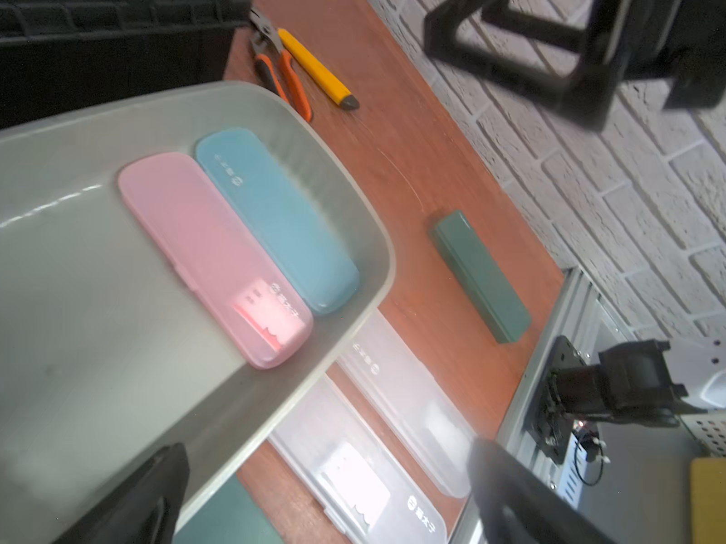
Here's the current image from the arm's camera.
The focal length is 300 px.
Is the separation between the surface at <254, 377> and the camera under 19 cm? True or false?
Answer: False.
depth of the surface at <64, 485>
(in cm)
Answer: Looks like 17.3 cm.
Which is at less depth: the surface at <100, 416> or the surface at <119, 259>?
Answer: The surface at <100, 416> is the nearer one.
